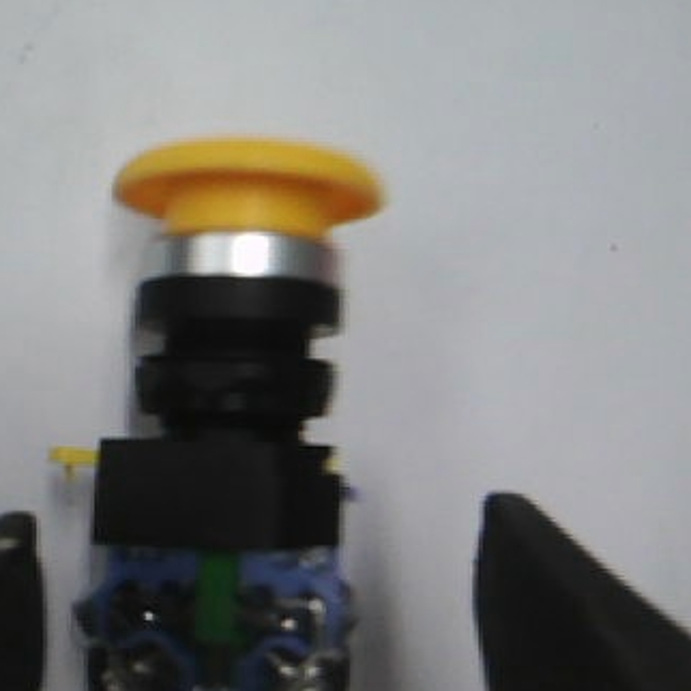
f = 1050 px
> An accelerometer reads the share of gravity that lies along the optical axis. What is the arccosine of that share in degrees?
16 degrees
